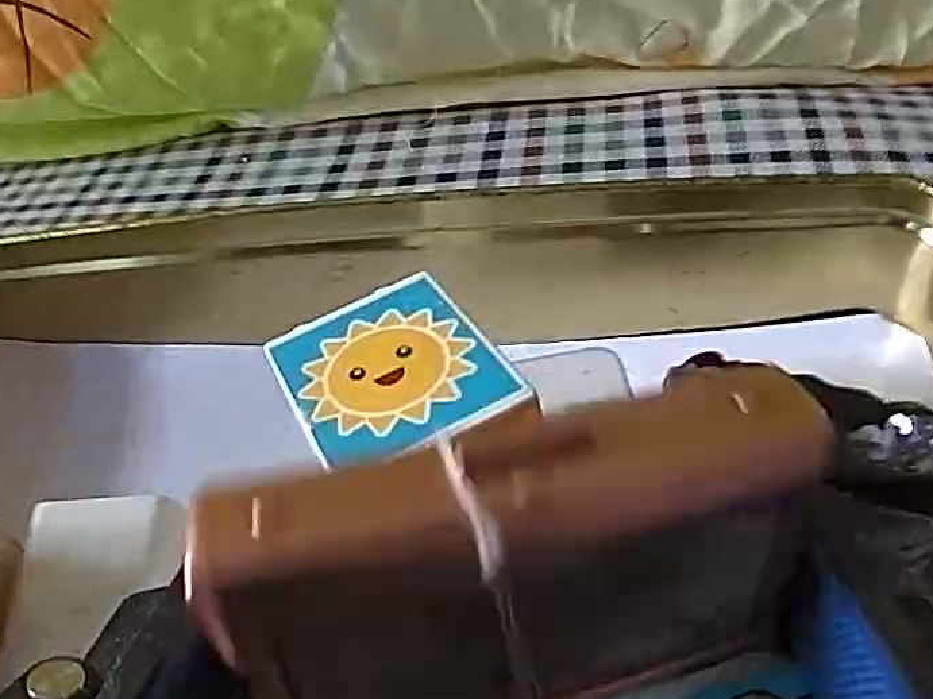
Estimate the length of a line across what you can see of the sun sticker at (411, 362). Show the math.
Actual size ≈ 3.1 cm
Edges: (298, 415), (481, 331)
Apparent size = √((481 − 298)² + (415 − 331)²) = 201 px
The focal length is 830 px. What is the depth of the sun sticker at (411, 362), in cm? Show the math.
Depth = focal length × actual size ÷ apparent size = 830 × 3.1 ÷ 201 = 12.8 cm
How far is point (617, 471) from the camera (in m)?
0.09
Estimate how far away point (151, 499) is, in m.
0.15
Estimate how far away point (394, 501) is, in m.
0.08
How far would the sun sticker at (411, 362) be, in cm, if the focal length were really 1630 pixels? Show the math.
Depth = focal length × actual size ÷ apparent size = 1630 × 3.1 ÷ 201 = 25.1 cm
